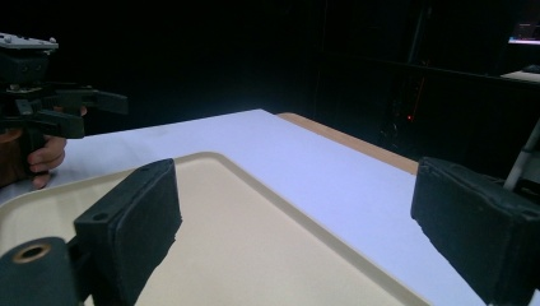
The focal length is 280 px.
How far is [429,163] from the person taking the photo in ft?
0.286

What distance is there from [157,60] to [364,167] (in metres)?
0.782

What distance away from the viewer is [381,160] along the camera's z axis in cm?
51.9

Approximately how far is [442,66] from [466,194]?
1.843 meters

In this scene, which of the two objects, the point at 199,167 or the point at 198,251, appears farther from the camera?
the point at 199,167

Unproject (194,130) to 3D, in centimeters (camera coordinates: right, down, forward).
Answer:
(-14.9, -4.4, 54.9)

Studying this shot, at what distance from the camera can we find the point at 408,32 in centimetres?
176.3

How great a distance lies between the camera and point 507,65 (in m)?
1.242

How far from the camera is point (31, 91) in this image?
1.014ft

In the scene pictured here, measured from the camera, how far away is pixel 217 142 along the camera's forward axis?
50.5 cm

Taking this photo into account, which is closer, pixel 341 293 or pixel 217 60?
pixel 341 293

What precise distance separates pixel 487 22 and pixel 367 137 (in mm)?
770

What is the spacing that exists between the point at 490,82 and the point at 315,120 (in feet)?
2.933

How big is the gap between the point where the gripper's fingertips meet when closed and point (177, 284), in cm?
17.9

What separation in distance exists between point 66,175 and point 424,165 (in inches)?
17.11

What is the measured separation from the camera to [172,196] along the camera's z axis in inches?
3.41

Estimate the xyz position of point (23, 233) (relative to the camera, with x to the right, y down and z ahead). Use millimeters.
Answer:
(-242, 80, 271)

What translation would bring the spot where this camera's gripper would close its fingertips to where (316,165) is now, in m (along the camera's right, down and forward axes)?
(0.067, 0.013, 0.336)

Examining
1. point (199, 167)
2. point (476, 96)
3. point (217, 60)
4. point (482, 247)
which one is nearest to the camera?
point (482, 247)

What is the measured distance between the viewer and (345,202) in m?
0.359

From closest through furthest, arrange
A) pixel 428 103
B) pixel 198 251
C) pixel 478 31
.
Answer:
pixel 198 251, pixel 478 31, pixel 428 103

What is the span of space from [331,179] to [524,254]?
35.1 centimetres

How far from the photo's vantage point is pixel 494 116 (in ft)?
4.743

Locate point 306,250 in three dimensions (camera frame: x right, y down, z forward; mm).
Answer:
(36, 97, 274)

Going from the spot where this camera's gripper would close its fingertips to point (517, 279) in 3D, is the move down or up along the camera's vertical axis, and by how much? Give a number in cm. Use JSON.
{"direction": "down", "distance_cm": 2.2}

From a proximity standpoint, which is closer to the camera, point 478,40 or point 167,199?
point 167,199

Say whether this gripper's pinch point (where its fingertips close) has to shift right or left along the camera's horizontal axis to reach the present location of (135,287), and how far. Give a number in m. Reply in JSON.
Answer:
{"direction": "left", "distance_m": 0.041}
